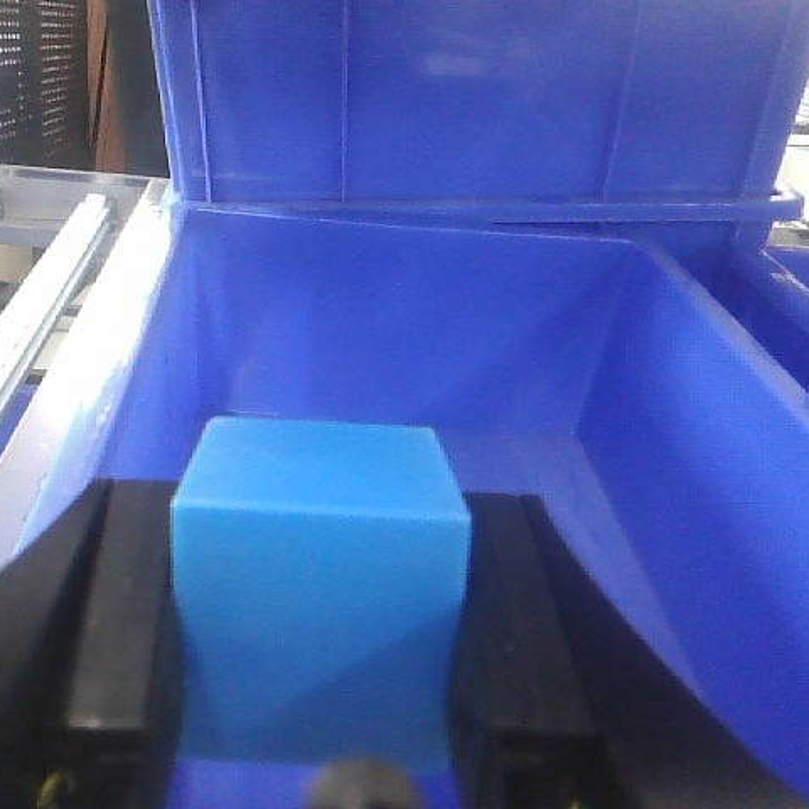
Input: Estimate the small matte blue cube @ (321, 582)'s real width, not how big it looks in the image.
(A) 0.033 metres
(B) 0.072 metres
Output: (A)
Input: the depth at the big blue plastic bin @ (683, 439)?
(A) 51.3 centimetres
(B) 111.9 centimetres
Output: (A)
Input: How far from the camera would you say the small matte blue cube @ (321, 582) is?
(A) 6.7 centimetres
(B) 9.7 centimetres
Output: (B)
